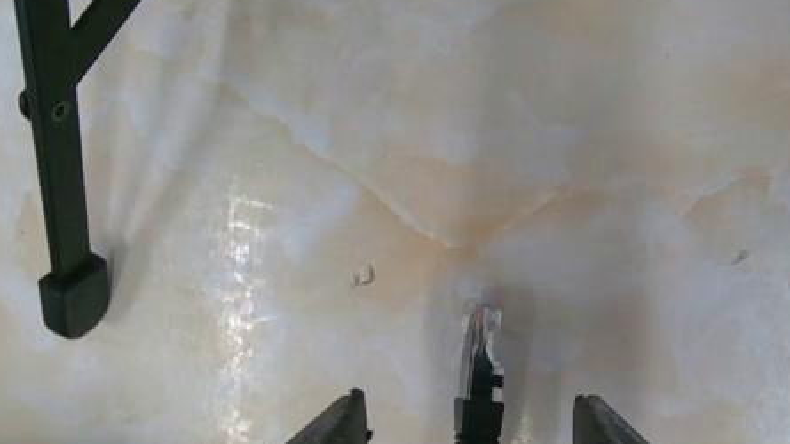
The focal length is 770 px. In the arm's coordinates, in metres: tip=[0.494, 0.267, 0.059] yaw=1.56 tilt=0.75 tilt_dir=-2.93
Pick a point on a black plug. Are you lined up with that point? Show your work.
Black plug: at (476, 357)
Where the gripper would land if lowered straight down: (497, 377)
Offset right in the image: about -0.005 m
Offset up in the image: about 0.004 m
Image right, in the arm's axes = (cos(yaw), sin(yaw)) = (cos(1.56), sin(1.56)) = (0.011, 1.000)
Image up, in the arm's axes = (-sin(yaw), cos(yaw)) = (-1.000, 0.011)
Move = offset right * image right + offset up * image up = -0.005 * (0.011, 1.000) + 0.004 * (-1.000, 0.011) = (-0.004, -0.005) m
New position = tip + move = (0.494, 0.267) + (-0.004, -0.005) = (0.490, 0.262) m
Length of the move = sqrt((-0.004)^2 + (-0.005)^2) = 0.006 m
Lined up (within 0.02 m)? 0.006 < 0.02, so yes
